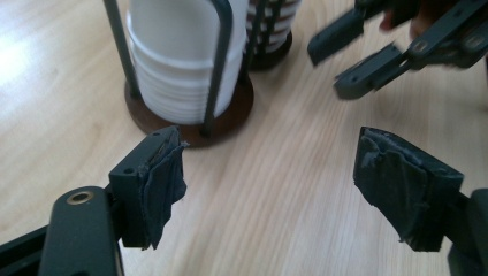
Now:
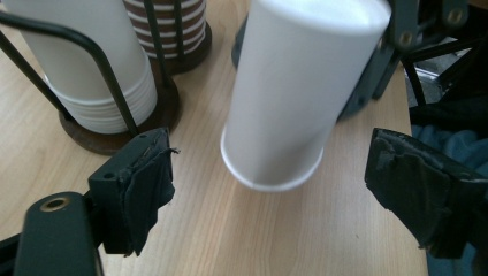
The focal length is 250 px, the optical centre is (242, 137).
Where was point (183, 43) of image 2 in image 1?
[269, 40]
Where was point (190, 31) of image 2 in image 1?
[278, 30]
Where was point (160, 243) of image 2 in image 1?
[215, 263]
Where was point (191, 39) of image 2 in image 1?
[275, 39]
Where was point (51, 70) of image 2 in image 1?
[146, 35]
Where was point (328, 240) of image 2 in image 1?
out of view
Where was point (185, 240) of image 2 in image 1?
[245, 266]
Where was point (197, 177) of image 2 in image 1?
[264, 192]
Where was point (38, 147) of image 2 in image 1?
[95, 121]
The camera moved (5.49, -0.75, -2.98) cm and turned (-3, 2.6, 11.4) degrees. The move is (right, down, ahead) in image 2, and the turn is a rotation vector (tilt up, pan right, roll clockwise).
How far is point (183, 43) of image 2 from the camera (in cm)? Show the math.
Same point in image 1: (269, 40)
Lens distortion: small
Corrected for the turn = (269, 40) rotated by (3, -2.6, -11.4) degrees = (237, 23)
Disparity in x = 237 - 183 = 54 px
Pixels from centre = 237 - 242 = -5 px
Depth = (focal length * move right - pixels from centre * move ahead) / disparity = (250 * 5.49 - (-5) * (-2.98)) / 54 = (1372.5 - 14.9) / 54 = 1357.6 / 54 = 25.1 cm
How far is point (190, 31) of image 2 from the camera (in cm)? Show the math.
Same point in image 1: (278, 30)
Lens distortion: small
Corrected for the turn = (278, 30) rotated by (3, -2.6, -11.4) degrees = (244, 11)
Disparity in x = 244 - 190 = 54 px
Pixels from centre = 244 - 242 = 2 px
Depth = (focal length * move right - pixels from centre * move ahead) / disparity = (250 * 5.49 - 2 * (-2.98)) / 54 = (1372.5 - (-5.96)) / 54 = 1378.46 / 54 = 25.5 cm
